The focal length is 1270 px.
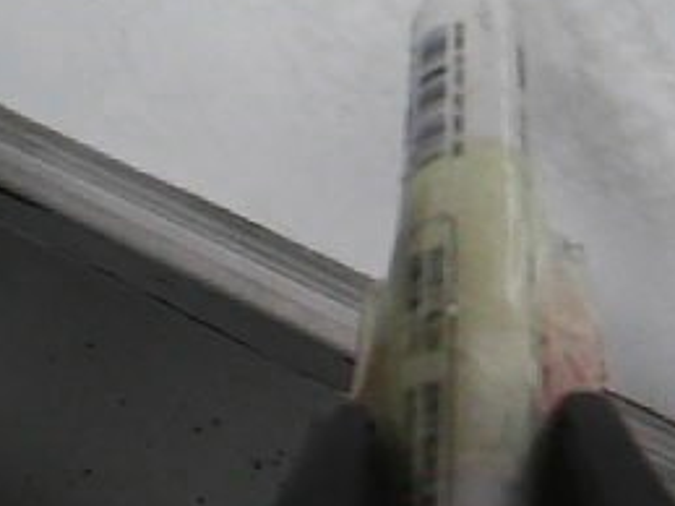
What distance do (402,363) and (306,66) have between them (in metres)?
0.153

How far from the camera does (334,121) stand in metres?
0.262

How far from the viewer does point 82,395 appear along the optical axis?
1213 millimetres

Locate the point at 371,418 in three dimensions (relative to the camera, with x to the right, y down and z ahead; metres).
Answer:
(0.003, 0.014, 0.110)

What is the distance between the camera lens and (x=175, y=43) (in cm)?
27.5

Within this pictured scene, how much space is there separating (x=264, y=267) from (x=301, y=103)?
0.139 feet

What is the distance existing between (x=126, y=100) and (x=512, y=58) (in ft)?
0.522

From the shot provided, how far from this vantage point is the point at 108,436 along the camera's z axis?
1.193 m

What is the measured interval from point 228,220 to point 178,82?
3.3 cm

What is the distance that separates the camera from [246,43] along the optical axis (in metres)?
0.265

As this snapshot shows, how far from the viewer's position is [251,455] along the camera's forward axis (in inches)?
45.51

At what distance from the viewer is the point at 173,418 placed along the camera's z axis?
1.185 meters

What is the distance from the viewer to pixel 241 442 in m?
1.163

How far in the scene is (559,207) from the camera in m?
0.244

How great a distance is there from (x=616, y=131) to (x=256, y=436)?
95.6 centimetres

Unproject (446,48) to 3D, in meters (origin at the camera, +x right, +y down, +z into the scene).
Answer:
(0.013, -0.024, 0.146)

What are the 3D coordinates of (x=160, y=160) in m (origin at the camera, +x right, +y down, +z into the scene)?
(-0.040, -0.021, 0.293)
